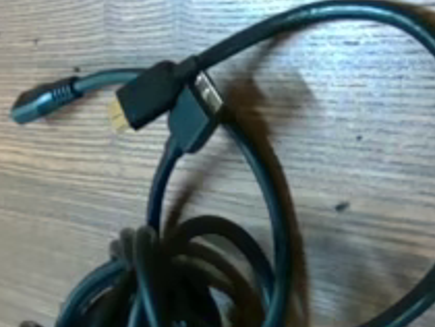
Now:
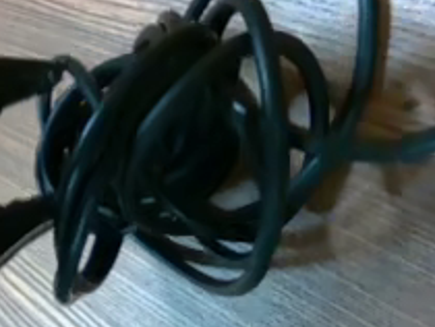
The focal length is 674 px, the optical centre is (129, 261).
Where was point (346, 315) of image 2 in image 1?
out of view
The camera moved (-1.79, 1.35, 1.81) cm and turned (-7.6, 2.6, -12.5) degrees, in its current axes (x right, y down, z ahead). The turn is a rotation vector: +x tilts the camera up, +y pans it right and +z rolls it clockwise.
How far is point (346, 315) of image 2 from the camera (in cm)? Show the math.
In image 1: out of view, so can't triangulate
Depth ≈ 21.3 cm
